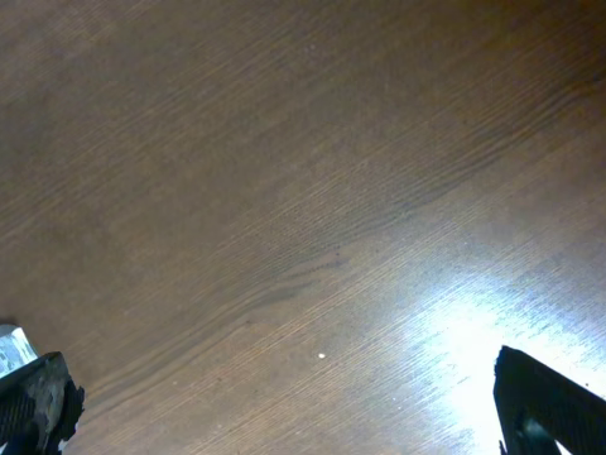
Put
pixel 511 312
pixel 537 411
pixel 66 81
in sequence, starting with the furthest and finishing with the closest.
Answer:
1. pixel 511 312
2. pixel 66 81
3. pixel 537 411

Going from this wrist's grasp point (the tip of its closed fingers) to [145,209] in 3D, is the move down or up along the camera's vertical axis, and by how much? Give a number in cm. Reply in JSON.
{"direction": "up", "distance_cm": 5.0}

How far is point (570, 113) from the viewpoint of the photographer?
15.23 inches

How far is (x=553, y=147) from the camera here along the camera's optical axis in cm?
38.6

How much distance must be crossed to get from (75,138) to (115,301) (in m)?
0.146

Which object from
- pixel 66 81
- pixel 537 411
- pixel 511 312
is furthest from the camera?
pixel 511 312

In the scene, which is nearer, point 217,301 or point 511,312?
point 217,301

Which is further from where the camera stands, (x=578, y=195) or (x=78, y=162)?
(x=578, y=195)

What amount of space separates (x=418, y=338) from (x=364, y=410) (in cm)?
8.1

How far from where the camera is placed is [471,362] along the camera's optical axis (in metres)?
0.384

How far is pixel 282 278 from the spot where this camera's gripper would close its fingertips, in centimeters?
26.7

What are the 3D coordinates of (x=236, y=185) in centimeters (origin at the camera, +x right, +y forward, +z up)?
(-5.8, 35.4, 3.7)

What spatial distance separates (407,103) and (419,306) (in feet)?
0.593

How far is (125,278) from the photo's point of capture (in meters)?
0.345

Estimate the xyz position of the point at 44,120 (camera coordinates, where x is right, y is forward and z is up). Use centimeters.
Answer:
(-22.3, 33.3, 9.2)

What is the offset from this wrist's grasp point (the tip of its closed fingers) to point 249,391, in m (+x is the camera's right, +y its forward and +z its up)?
(-0.039, 0.267, -0.111)

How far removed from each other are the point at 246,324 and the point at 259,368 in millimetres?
41

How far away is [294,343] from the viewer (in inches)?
14.35

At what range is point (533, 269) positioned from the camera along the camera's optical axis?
1.272 feet

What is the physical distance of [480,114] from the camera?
0.377 m

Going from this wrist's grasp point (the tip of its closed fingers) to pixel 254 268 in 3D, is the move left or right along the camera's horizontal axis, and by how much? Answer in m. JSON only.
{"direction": "left", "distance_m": 0.034}

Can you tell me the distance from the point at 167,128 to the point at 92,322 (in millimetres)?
182

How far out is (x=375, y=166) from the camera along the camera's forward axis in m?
0.368

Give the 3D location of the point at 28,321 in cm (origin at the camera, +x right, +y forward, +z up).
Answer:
(-24.0, 33.6, -8.2)

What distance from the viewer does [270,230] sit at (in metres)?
0.359

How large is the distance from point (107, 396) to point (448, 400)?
0.305 m

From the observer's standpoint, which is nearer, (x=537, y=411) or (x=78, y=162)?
(x=537, y=411)
